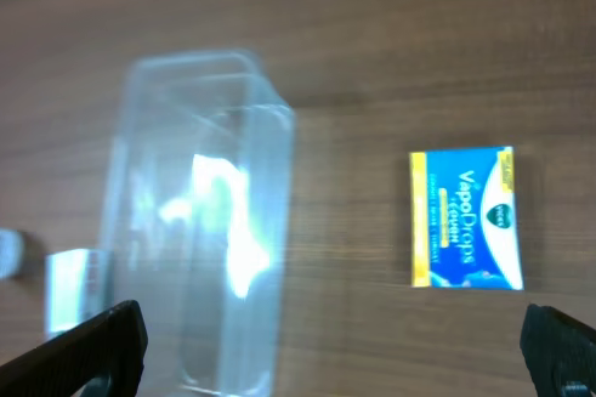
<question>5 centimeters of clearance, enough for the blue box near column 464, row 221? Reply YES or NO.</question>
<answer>NO</answer>
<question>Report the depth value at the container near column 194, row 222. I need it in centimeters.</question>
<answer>41.8 centimeters.</answer>
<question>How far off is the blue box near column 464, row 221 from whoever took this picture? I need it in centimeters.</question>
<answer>It's 31.1 centimeters away.</answer>
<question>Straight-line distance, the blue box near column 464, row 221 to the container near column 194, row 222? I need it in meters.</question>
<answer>Straight line: 0.276 meters.</answer>
